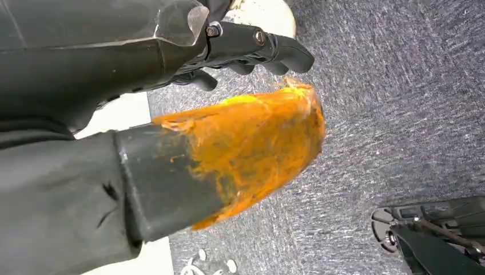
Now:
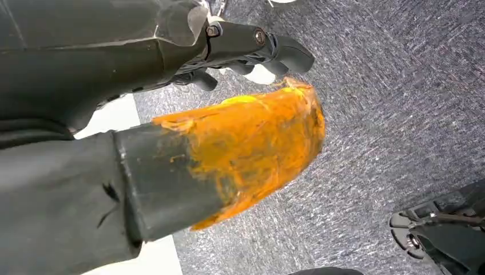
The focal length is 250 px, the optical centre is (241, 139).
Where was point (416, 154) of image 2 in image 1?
[417, 158]
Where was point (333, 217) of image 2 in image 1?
[319, 198]
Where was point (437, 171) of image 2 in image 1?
[433, 178]
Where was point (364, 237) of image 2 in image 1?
[344, 222]
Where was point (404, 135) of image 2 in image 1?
[412, 136]
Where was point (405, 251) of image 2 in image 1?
[379, 242]
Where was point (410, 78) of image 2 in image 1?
[437, 79]
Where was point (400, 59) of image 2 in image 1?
[433, 56]
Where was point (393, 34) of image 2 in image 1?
[434, 25]
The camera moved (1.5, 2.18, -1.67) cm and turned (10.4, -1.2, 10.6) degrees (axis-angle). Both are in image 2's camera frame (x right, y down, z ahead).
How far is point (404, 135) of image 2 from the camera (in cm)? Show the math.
In image 1: (412, 136)
Lens distortion: small
Corrected for the turn = (412, 136) rotated by (-10.4, 1.2, -10.6) degrees = (421, 149)
Disparity in x = 421 − 404 = 17 px
Pixels from centre = 421 − 241 = 180 px
Depth = (focal length × move right − pixels from centre × move ahead) ÷ disparity = (250 × 1.5 − 180 × (-1.67)) ÷ 17 = (375 − (-300.6)) ÷ 17 = 675.6 ÷ 17 = 39.7 cm
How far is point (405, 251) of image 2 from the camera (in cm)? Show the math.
In image 1: (379, 242)
Lens distortion: small
Corrected for the turn = (379, 242) rotated by (-10.4, 1.2, -10.6) degrees = (422, 270)
Disparity in y = 270 − 251 = 19 px
Pixels from centre = 270 − 139 = 131 px
Depth = (focal length × move down − pixels from centre × move ahead) ÷ disparity = (250 × 2.18 − 131 × (-1.67)) ÷ 19 = (545 − (-218.77)) ÷ 19 = 763.77 ÷ 19 = 40.2 cm
